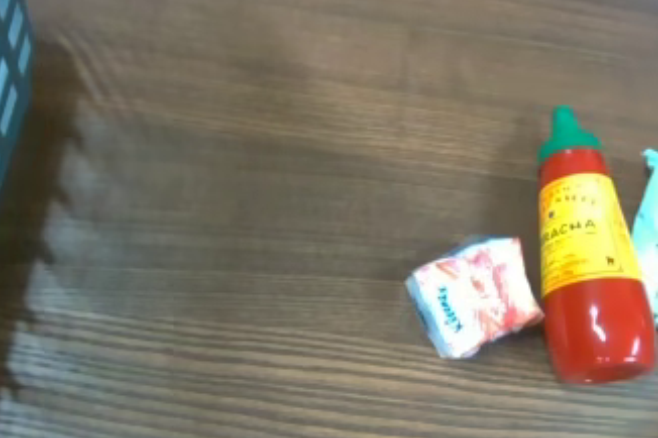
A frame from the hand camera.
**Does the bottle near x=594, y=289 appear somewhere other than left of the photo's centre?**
yes

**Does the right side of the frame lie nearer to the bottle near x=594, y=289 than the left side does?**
yes

